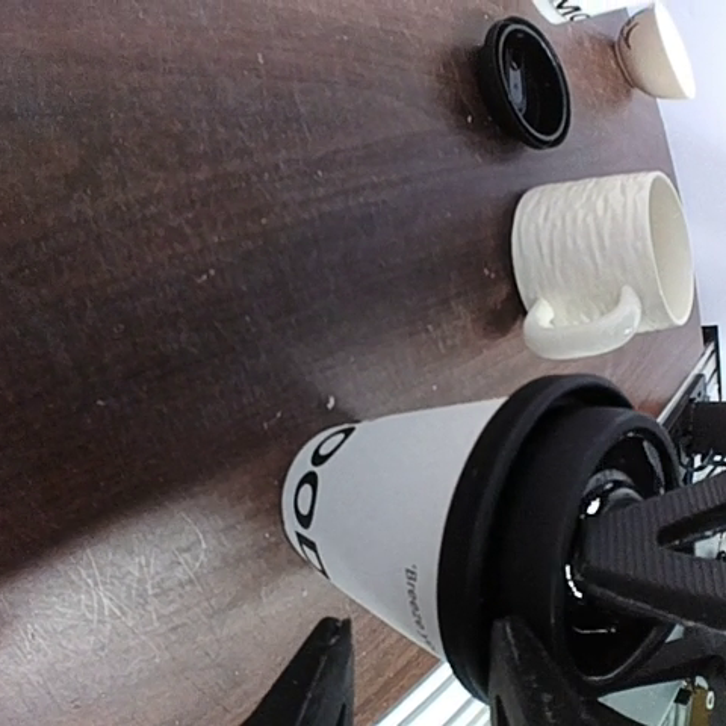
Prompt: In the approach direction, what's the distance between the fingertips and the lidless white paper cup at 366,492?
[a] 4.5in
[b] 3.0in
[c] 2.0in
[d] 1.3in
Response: c

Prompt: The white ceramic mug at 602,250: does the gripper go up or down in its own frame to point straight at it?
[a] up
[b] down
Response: a

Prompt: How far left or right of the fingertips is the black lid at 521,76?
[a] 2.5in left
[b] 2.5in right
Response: b

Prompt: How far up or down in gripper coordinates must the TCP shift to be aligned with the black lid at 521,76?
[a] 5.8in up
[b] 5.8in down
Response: a

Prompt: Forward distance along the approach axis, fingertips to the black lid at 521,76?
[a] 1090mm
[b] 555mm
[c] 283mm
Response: c

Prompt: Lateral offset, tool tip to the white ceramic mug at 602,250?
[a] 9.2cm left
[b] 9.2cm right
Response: b

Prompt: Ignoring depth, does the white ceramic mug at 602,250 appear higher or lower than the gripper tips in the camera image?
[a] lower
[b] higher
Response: b

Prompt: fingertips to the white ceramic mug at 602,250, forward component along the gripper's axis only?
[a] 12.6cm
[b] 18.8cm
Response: b

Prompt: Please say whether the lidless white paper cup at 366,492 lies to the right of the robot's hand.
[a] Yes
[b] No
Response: b

